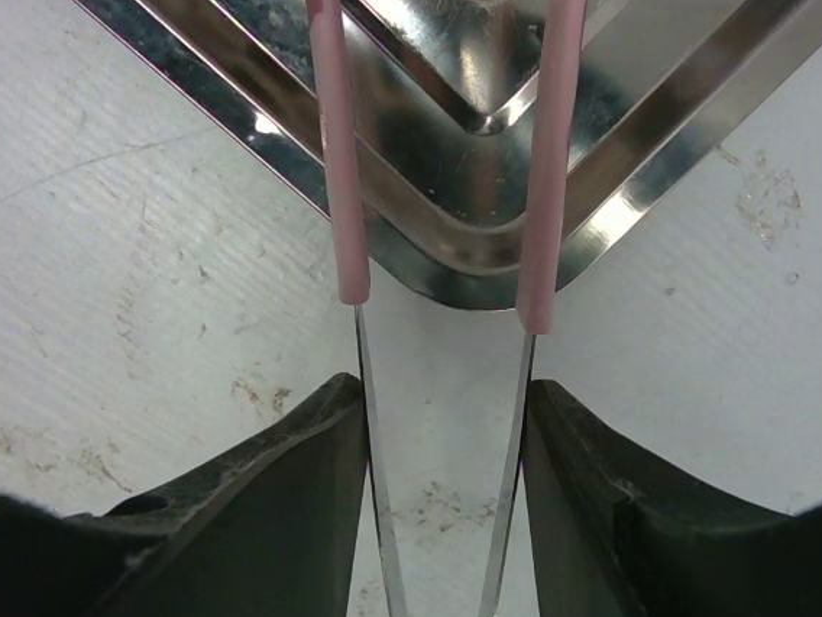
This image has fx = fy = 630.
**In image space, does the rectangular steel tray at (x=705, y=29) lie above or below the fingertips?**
above

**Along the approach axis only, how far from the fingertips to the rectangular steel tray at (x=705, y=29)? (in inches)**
3 in

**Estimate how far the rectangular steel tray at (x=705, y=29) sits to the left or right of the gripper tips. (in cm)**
7 cm right

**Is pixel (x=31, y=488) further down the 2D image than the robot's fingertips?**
yes

